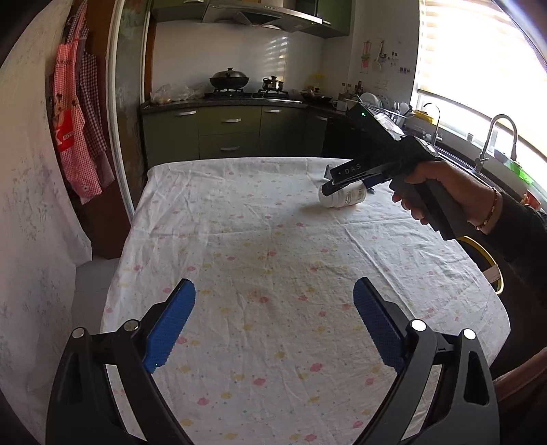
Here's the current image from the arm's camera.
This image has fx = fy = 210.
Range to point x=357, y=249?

about 27.9 cm

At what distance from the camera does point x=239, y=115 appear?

about 137.0 cm

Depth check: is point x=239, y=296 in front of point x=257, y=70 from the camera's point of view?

yes

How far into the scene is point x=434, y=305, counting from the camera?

about 20.0 cm

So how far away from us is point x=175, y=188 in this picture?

about 35.7 cm

